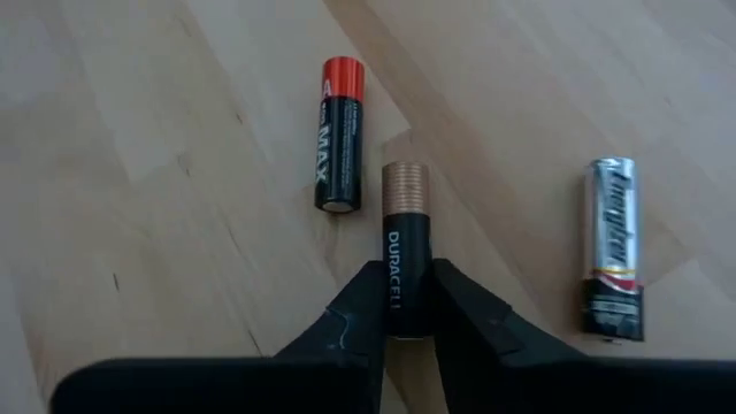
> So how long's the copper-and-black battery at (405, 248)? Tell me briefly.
About 1.8 in, I think.
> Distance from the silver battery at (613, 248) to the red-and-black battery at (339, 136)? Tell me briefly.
3.1 in or so.
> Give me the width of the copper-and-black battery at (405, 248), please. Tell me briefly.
The copper-and-black battery at (405, 248): about 0.5 in.
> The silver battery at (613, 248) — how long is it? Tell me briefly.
Around 1.9 in, longest side.
